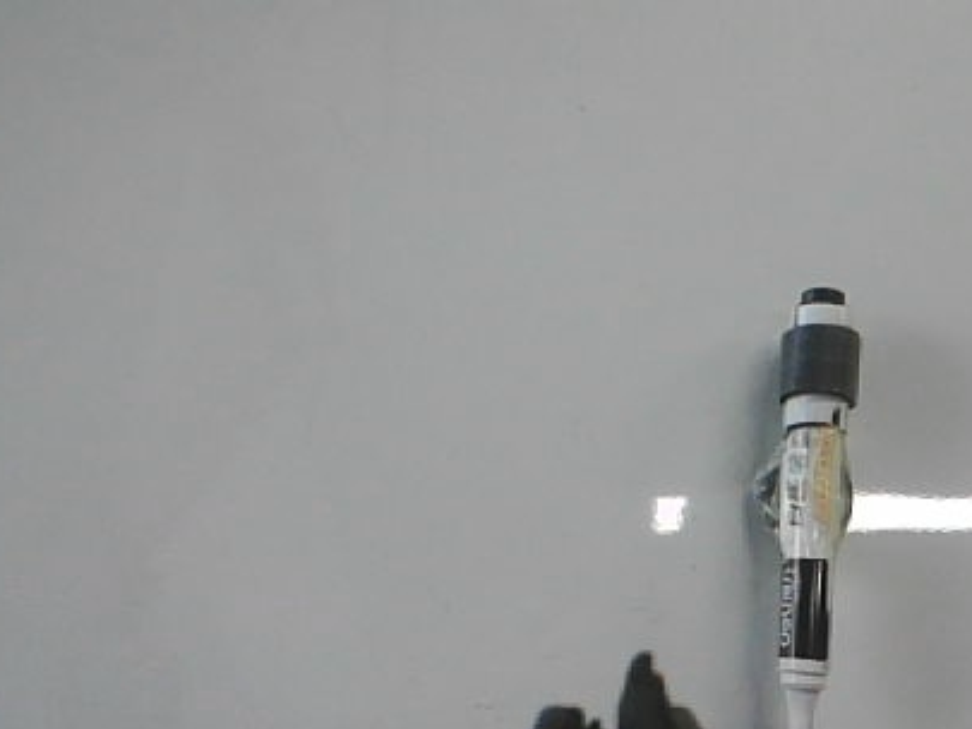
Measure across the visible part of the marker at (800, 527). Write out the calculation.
True size ~ 1.8 cm
Endpoints: (777, 527), (842, 529)
Size in the image = sqrt((842 - 777)**2 + (529 - 527)**2) = 65 px
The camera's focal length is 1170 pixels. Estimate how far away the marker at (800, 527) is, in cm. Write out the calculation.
Distance from the camera = focal length * true size / size in the image = 1170 * 1.8 / 65 = 32.4 cm
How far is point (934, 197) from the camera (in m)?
0.368
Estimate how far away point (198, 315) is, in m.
0.358
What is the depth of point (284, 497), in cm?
35.5
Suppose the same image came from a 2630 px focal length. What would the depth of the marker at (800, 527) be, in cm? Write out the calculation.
Distance from the camera = focal length * true size / size in the image = 2630 * 1.8 / 65 = 72.8 cm
